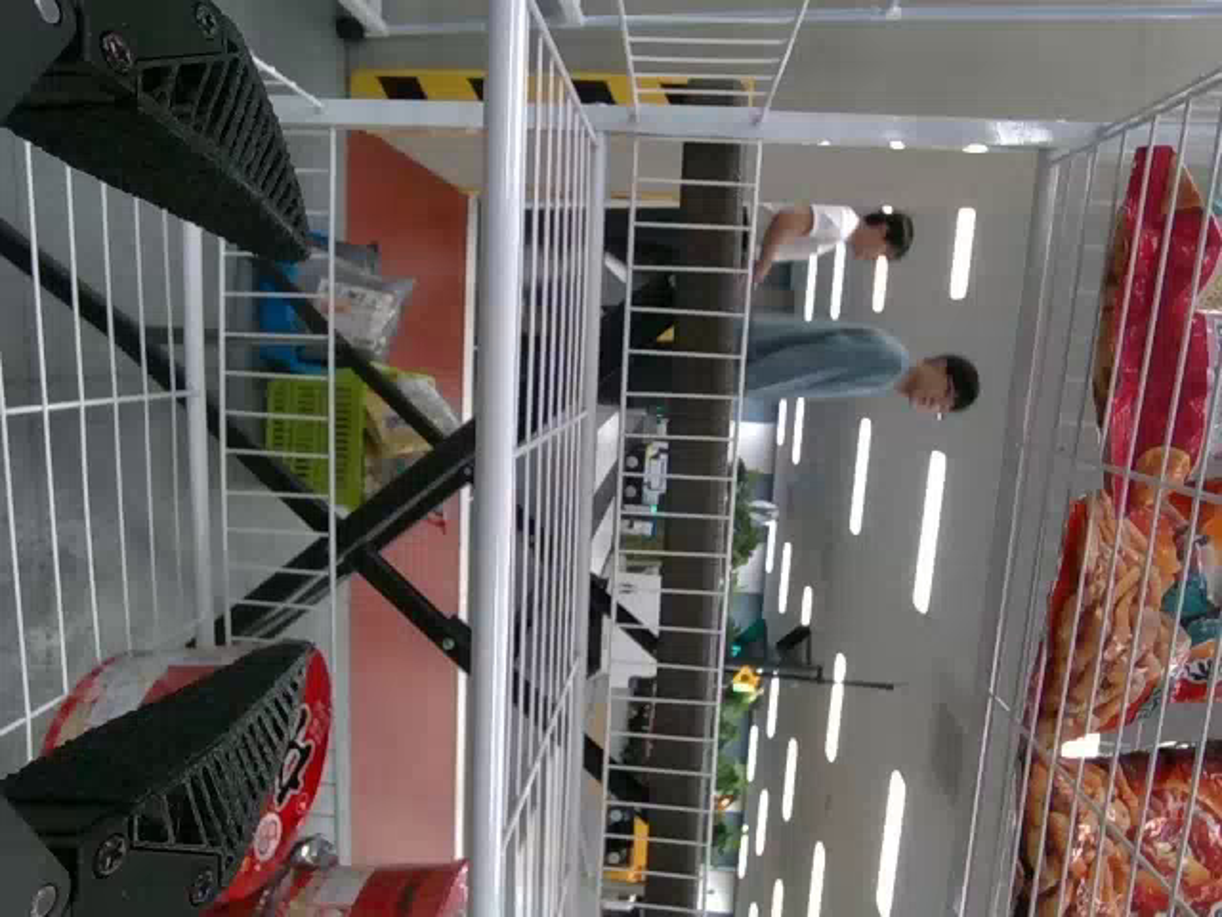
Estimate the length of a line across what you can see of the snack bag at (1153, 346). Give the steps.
Physical size ~ 15.1 cm
Endpoints: (1144, 472), (1169, 148)
Size in pixels = sqrt((1169 - 1144)**2 + (472 - 148)**2) = 325 px
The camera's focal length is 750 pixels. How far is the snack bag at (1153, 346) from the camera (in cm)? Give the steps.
Distance = focal length * physical size / size in pixels = 750 * 15.1 / 325 = 34.8 cm
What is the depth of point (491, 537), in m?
0.247
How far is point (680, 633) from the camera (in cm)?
51.5
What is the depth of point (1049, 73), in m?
1.346
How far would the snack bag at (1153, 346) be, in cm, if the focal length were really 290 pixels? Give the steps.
Distance = focal length * physical size / size in pixels = 290 * 15.1 / 325 = 13.5 cm
